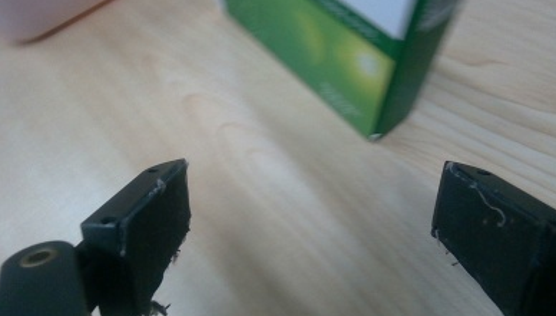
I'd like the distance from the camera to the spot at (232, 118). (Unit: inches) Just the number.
6.3
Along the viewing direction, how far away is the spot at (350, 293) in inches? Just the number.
4.5
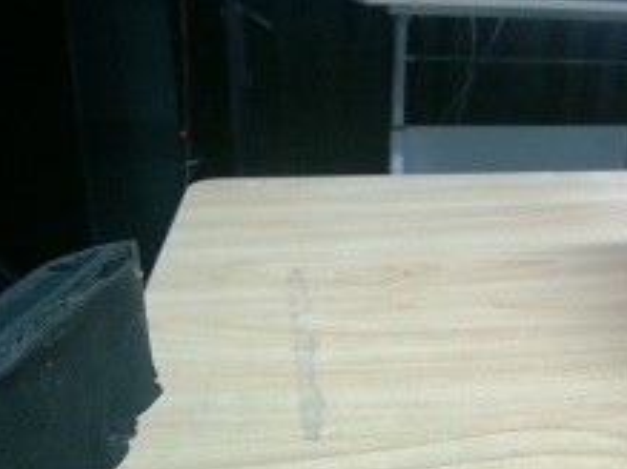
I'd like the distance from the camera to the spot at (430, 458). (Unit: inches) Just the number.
7.6
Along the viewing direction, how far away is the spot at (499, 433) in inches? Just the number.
7.9
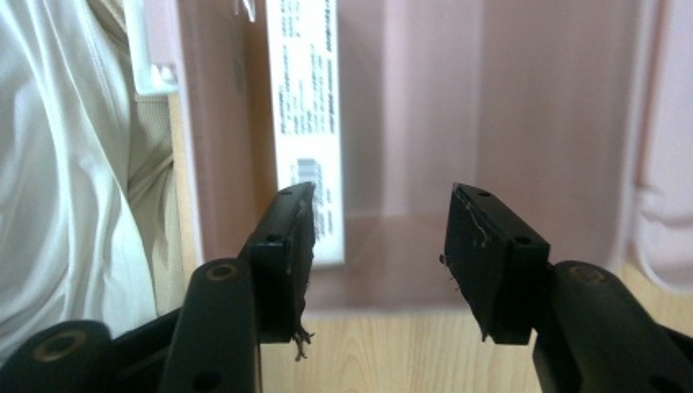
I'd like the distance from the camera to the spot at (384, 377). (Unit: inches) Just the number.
11.2
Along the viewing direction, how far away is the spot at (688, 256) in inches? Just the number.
6.3
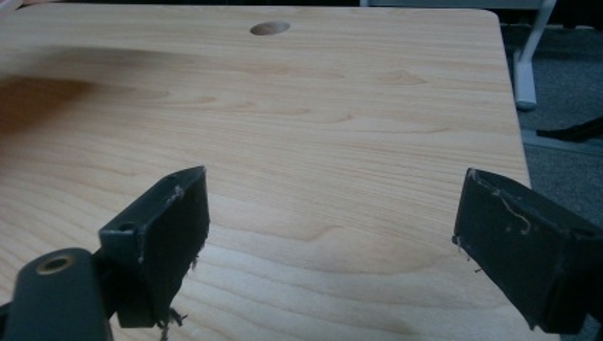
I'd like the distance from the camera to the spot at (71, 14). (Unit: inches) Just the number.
18.9
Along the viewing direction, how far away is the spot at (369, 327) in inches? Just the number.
4.8
